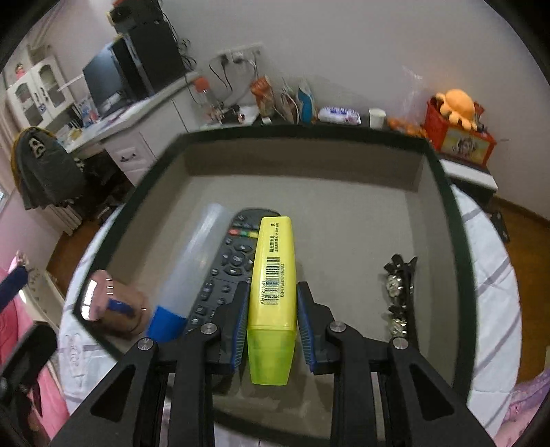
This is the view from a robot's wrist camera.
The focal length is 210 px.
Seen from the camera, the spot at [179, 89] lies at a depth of seventy-six centimetres.
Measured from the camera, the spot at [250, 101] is ninety-five centimetres away.
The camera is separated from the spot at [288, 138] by twenty centimetres.
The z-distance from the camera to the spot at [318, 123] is eighteen centimetres.
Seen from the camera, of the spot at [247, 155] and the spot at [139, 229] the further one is the spot at [247, 155].
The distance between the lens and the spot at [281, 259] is twelve centimetres.
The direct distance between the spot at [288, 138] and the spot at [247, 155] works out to five centimetres.
